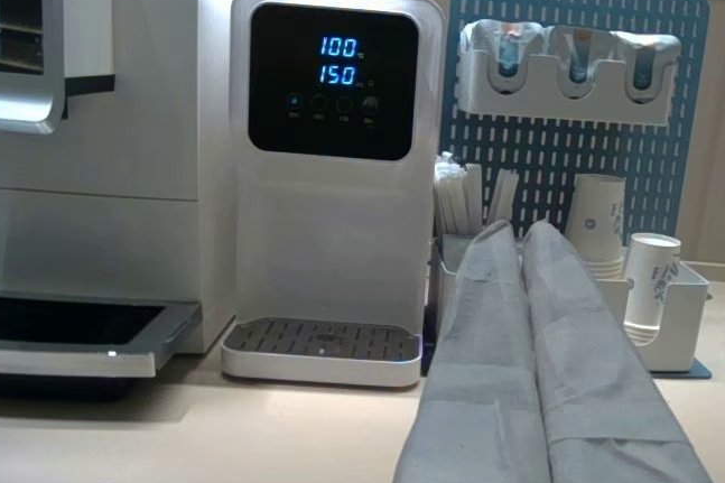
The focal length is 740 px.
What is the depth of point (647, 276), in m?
0.758
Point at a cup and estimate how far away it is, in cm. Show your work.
Pixel: (652, 258)
Edges: (646, 329), (654, 233)
Size in the image = √((654 - 646)² + (329 - 233)²) = 96 px
Real size ≈ 10.0 cm
Distance = focal length · real size / size in the image = 740 · 10.0 / 96 = 77.1 cm
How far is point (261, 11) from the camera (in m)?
0.619
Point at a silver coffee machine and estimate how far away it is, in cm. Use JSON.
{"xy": [25, 8], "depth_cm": 51.5}
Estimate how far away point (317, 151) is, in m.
0.647
